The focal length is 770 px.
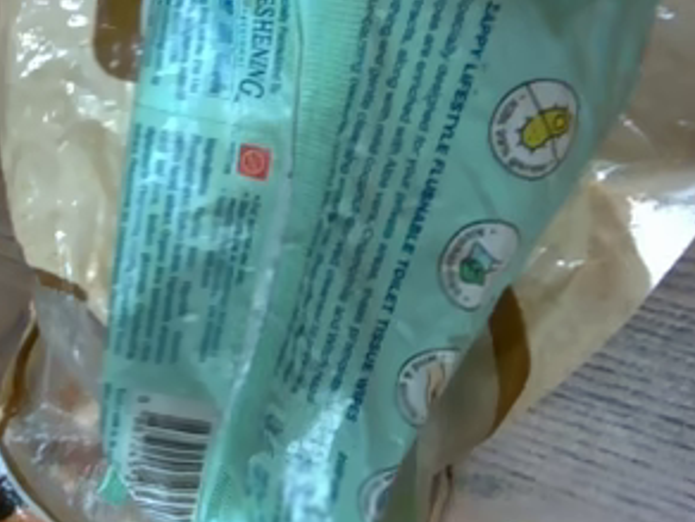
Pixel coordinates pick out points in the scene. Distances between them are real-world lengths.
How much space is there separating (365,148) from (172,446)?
63mm

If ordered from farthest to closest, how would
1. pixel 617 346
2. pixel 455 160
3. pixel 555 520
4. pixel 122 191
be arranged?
pixel 555 520
pixel 617 346
pixel 122 191
pixel 455 160

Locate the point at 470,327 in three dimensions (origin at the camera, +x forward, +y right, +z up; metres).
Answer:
(0.113, 0.017, -0.009)

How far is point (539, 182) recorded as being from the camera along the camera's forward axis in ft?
0.35

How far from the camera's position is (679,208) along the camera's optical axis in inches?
5.18

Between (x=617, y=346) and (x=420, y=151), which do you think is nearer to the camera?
(x=420, y=151)

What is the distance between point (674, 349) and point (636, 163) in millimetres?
37

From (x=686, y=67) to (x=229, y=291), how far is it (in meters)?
0.07

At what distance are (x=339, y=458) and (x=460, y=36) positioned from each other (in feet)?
0.20

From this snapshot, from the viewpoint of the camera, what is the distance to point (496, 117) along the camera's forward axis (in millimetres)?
106

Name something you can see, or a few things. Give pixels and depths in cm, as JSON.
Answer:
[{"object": "teal wipes packet", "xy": [351, 210], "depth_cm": 11.2}, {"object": "tan pouch", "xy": [53, 137], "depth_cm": 14.9}]

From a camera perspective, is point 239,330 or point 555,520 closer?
point 239,330

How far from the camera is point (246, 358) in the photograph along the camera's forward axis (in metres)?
0.12

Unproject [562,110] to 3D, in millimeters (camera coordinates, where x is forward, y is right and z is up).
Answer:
(106, 27, 19)

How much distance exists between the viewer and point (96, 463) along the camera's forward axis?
181mm

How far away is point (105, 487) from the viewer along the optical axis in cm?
14.3

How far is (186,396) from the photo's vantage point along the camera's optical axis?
13.1cm

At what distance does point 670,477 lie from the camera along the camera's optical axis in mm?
154
